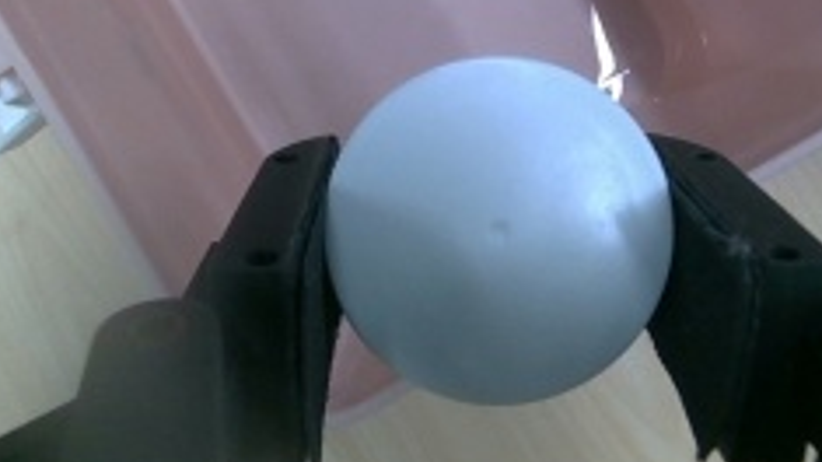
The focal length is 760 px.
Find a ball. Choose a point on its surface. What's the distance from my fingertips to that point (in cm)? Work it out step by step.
Where the fingertips would meet: at (478, 194), depth ≈ 11.2 cm
Ball: at (498, 197), depth ≈ 8.4 cm
Forward = object depth − fingertip depth = 8.4 − 11.2 = -2.8 cm
Right of the fingertips ≈ 0.0 cm
Down from the fingertips ≈ -0.1 cm
Straight-line distance = √(forward² + right² + down²) = √((-2.8)² + 0.0² + (-0.1)²) = 2.8 cm
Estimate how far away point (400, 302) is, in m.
0.09
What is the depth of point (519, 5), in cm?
26.8
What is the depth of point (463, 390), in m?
0.09
